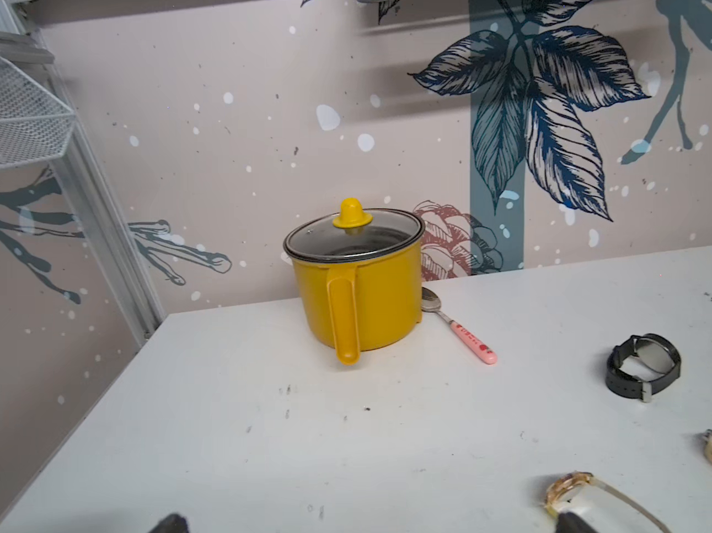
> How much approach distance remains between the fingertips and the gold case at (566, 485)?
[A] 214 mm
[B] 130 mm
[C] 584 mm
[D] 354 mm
[B] 130 mm
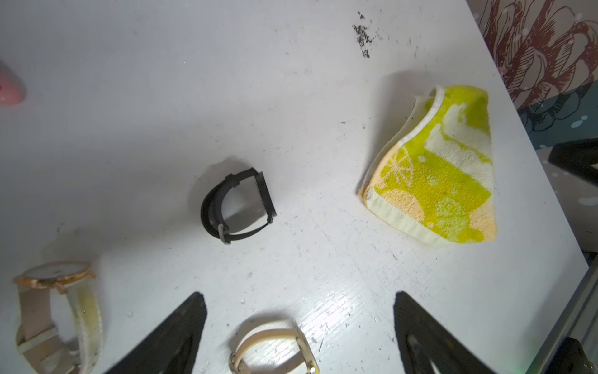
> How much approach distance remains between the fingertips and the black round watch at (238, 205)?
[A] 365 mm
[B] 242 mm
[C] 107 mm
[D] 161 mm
[C] 107 mm
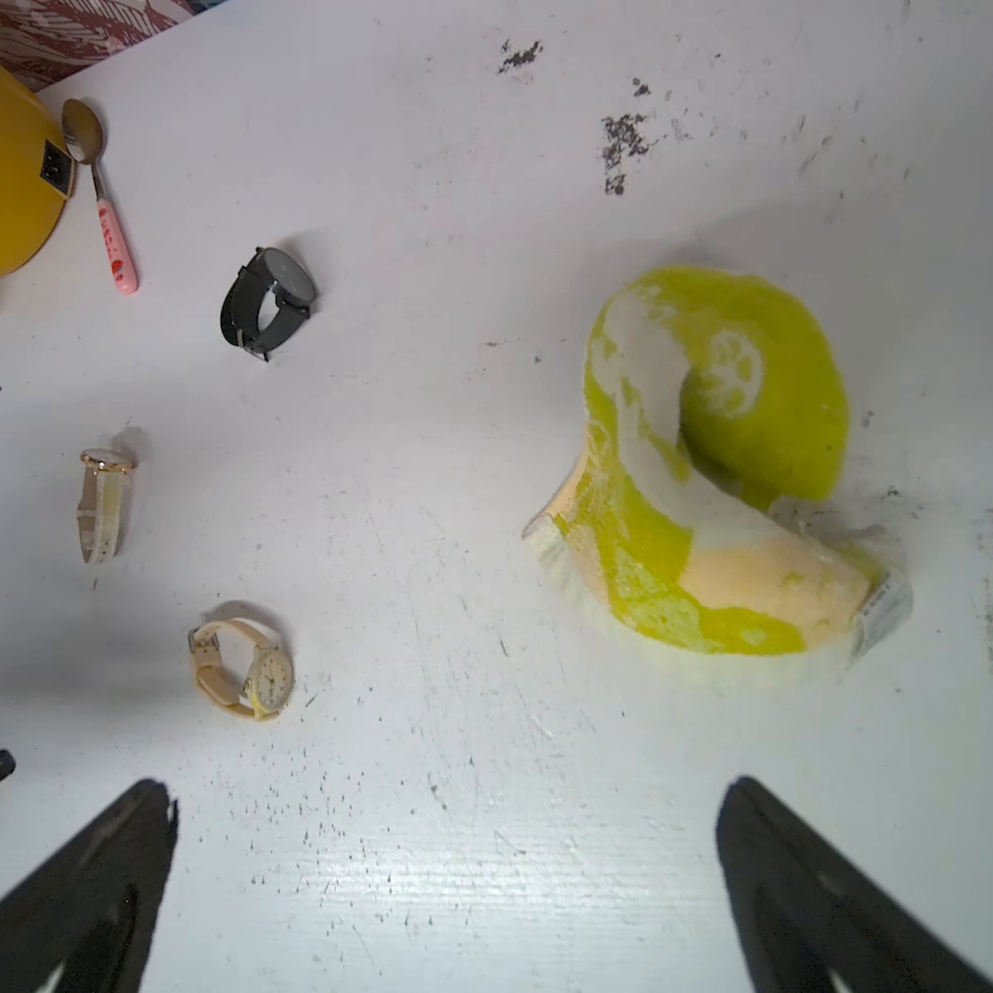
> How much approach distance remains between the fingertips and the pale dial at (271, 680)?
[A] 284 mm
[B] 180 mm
[B] 180 mm
